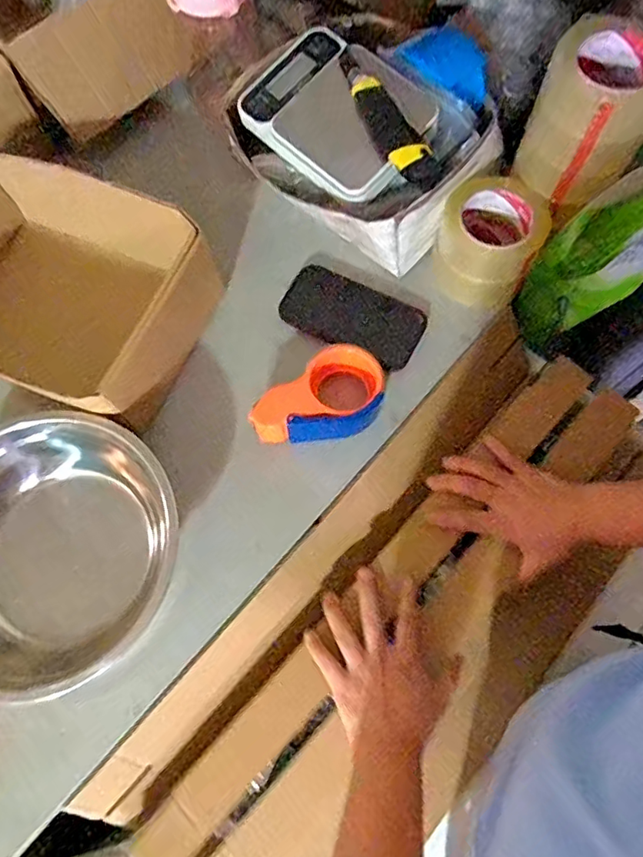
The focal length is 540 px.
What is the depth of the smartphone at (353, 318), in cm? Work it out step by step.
Edges: (288, 288), (416, 347)
True size across the line of sight ≈ 16.5 cm
Apparent size = √((416 - 288)² + (347 - 288)²) = 141 px
Depth = focal length × true size / apparent size = 540 × 16.5 / 141 = 63.2 cm
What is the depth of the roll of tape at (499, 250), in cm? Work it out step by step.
Edges: (520, 182), (450, 297)
True size across the line of sight ≈ 15.2 cm
Apparent size = √((520 - 450)² + (297 - 182)²) = 135 px
Depth = focal length × true size / apparent size = 540 × 15.2 / 135 = 60.8 cm
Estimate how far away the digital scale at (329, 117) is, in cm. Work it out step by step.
Edges: (272, 64), (401, 176)
True size across the line of sight ≈ 19.4 cm
Apparent size = √((401 - 272)² + (176 - 64)²) = 171 px
Depth = focal length × true size / apparent size = 540 × 19.4 / 171 = 61.3 cm
